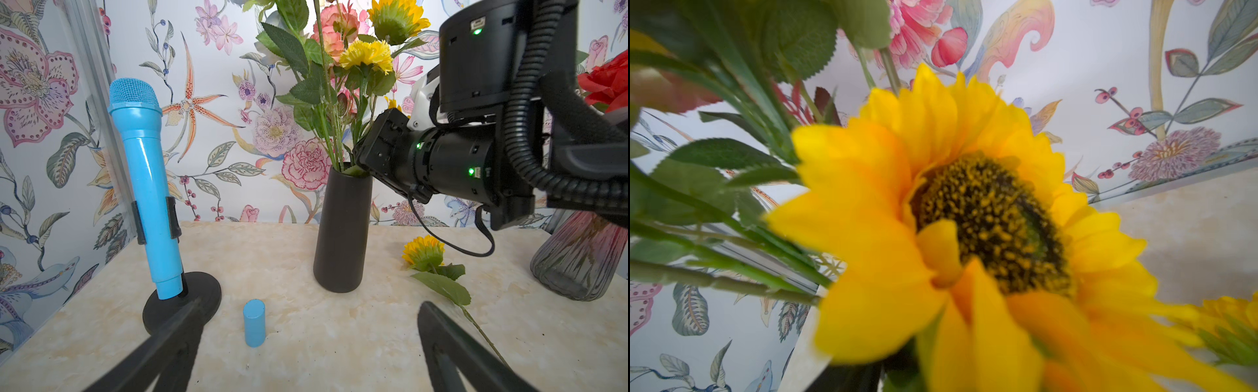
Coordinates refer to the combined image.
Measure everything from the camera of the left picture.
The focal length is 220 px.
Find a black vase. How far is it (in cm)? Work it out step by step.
Location: (340, 231)
Edge pixels: (335, 292), (352, 166)
Apparent span = sqrt((352 - 335)^2 + (292 - 166)^2) = 127 px
Actual span ≈ 21.6 cm
Distance = focal length * actual span / apparent span = 220 * 21.6 / 127 = 37.4 cm
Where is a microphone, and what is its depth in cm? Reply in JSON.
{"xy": [145, 169], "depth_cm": 24.3}
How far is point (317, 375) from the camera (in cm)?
28.9
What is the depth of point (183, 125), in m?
0.508
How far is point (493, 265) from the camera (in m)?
0.498
